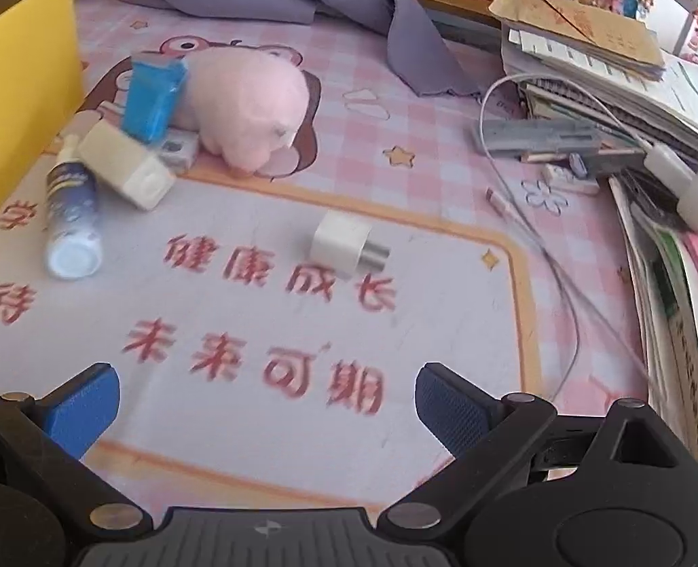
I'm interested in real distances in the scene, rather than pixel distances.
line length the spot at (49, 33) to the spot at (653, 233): 46.6 centimeters.
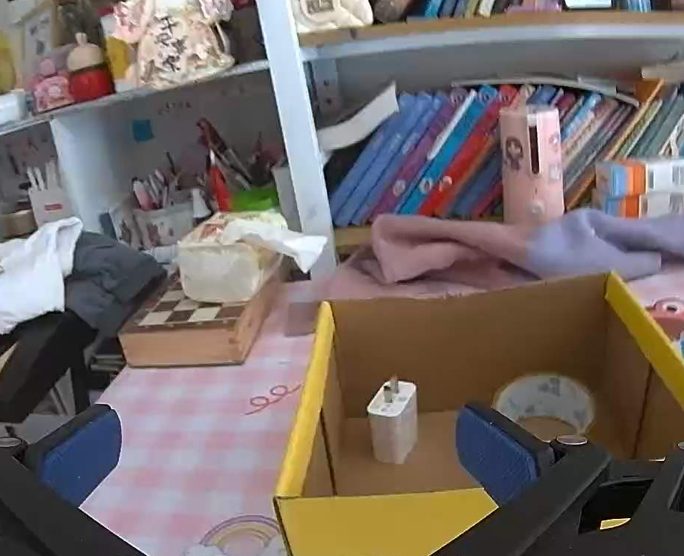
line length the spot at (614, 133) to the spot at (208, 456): 68.1 centimeters.
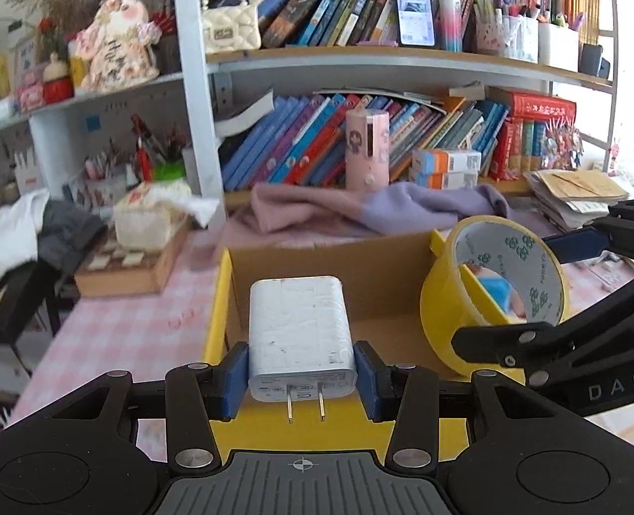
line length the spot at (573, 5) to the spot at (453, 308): 89.8 centimeters.
